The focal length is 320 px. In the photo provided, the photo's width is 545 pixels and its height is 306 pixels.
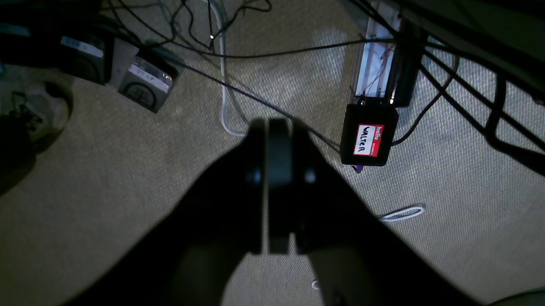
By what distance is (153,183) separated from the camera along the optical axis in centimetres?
75.4

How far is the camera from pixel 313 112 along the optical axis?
653 millimetres

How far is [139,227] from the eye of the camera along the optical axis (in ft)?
2.739

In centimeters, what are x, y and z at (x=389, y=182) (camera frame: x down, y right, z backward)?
(6.7, 27.0, -73.6)

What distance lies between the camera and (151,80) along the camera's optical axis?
60.0cm

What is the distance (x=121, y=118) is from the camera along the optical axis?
0.668 m

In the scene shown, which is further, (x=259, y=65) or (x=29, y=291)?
(x=29, y=291)

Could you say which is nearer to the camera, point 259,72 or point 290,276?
point 259,72

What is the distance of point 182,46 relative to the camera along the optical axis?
59.6 centimetres

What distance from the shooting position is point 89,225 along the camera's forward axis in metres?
0.844

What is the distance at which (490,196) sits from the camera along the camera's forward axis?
727 mm

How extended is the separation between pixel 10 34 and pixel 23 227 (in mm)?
570

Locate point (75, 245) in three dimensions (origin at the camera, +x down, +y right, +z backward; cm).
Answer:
(25.8, -54.8, -88.7)

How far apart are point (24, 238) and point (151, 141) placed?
53.8cm

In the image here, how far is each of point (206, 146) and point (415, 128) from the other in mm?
442

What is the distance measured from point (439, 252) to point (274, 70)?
65.2cm
